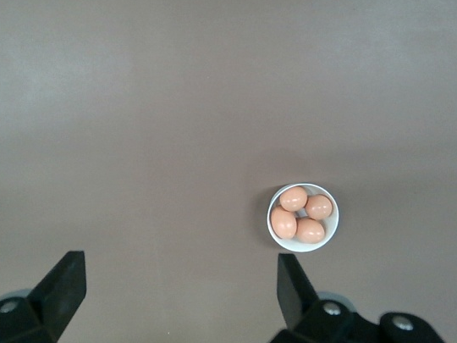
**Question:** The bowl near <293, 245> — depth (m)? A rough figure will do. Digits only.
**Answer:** 0.55

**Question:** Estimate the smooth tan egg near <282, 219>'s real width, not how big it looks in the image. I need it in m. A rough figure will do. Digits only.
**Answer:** 0.04

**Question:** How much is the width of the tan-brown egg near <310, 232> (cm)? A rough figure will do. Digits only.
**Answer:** 4

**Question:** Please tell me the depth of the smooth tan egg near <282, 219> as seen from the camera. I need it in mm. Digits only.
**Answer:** 543

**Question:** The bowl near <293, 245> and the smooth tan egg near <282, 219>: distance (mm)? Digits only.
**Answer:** 48

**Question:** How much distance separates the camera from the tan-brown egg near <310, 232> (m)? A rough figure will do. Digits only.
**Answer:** 0.52

